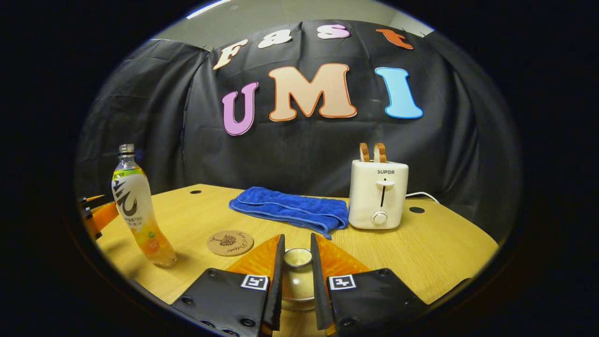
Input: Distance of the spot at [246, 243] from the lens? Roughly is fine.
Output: 25 centimeters.
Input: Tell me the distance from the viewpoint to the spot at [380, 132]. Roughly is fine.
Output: 54 centimeters.
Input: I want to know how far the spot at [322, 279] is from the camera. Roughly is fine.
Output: 7 centimeters.
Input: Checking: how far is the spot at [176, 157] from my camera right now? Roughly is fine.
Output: 89 centimeters.
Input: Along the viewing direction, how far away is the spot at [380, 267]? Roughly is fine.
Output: 17 centimeters.
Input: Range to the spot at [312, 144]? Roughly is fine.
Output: 63 centimeters.
